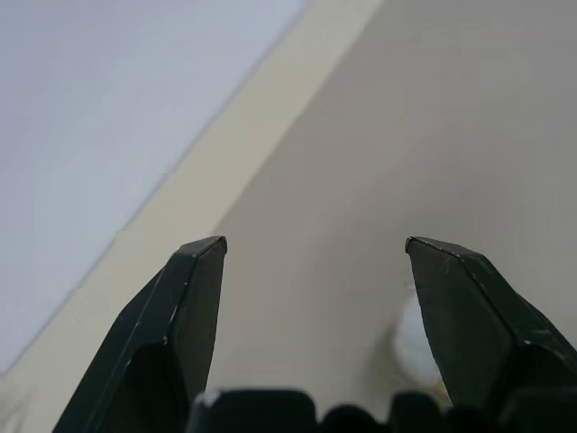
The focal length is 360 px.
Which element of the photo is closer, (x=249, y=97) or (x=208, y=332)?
(x=208, y=332)

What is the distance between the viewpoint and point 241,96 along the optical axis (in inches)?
13.73

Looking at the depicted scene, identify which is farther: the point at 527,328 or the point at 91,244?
the point at 91,244

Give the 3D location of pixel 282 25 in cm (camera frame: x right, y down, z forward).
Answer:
(-0.6, -19.5, 35.5)

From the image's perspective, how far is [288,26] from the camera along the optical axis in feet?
1.169

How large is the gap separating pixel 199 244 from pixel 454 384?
0.065 m

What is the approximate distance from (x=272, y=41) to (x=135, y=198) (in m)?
0.207

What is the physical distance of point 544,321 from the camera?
0.062m

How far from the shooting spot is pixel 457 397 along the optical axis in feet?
0.238

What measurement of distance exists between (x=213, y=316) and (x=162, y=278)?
1.8cm

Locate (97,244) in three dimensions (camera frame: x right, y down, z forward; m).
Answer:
(-0.190, 0.026, 0.353)

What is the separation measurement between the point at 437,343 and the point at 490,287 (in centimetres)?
2.1

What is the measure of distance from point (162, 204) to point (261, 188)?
0.328 feet

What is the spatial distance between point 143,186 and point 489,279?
32.6cm

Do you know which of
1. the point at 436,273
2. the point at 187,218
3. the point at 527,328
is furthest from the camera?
the point at 187,218

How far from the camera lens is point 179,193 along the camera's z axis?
1.131 feet

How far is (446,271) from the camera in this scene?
0.259ft

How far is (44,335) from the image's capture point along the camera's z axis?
0.357 meters

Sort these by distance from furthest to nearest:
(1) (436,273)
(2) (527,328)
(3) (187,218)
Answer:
1. (3) (187,218)
2. (1) (436,273)
3. (2) (527,328)

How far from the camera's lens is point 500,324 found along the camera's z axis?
0.203 feet

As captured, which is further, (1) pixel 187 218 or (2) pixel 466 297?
(1) pixel 187 218

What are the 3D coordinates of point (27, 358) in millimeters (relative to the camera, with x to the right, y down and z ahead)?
(-263, 141, 354)

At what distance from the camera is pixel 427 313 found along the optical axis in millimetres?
88
